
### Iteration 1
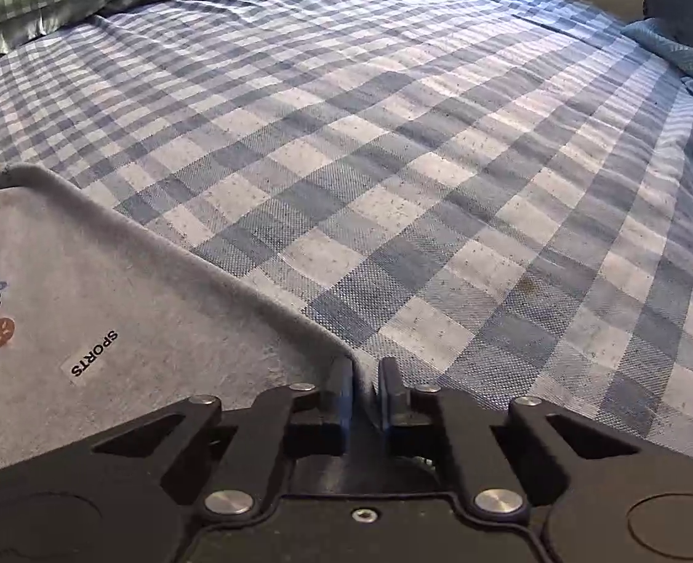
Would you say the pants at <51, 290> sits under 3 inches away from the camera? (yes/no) No.
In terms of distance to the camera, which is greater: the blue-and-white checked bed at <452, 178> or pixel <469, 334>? The blue-and-white checked bed at <452, 178>.

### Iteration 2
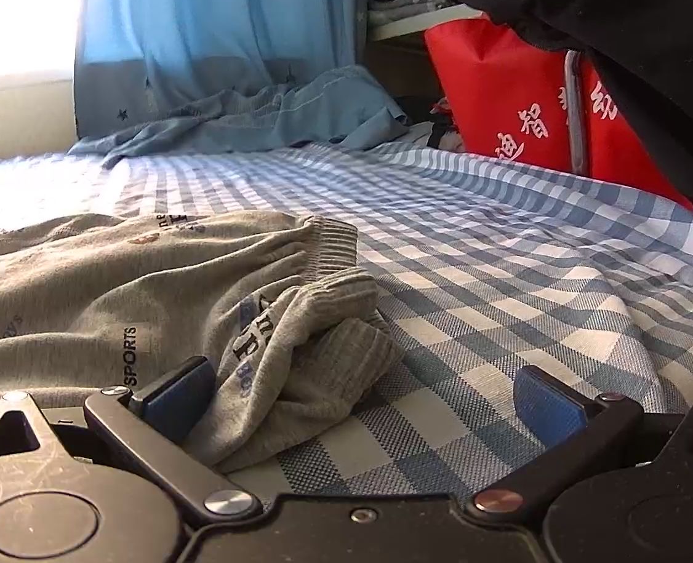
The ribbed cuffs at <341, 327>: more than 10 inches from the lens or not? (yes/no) No.
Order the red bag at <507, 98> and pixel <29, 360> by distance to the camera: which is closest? Pixel <29, 360>.
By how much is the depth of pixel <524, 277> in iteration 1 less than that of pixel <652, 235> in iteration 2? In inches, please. 5.6 inches.
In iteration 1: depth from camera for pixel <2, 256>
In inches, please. ~7.1 inches.
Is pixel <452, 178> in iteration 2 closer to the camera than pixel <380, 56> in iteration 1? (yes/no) No.
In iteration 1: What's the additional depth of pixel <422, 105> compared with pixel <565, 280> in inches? ~4.2 inches.
